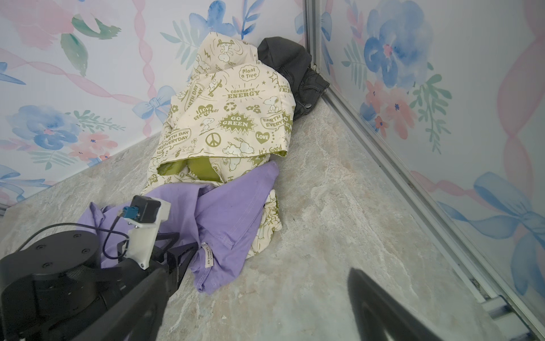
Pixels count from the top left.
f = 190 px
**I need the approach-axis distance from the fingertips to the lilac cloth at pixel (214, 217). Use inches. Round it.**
9 in ahead.

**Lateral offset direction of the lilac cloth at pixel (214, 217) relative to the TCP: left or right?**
Left, I think.

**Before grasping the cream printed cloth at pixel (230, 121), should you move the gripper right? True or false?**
false

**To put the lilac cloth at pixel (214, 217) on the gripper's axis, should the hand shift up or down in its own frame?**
Shift down.

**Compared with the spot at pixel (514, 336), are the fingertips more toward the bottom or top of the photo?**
The fingertips are closer to the top edge than the spot at pixel (514, 336).

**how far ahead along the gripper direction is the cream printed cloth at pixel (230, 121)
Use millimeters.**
Roughly 341 mm.

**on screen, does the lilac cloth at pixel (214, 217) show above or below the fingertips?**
In the frame, the lilac cloth at pixel (214, 217) is above the fingertips.

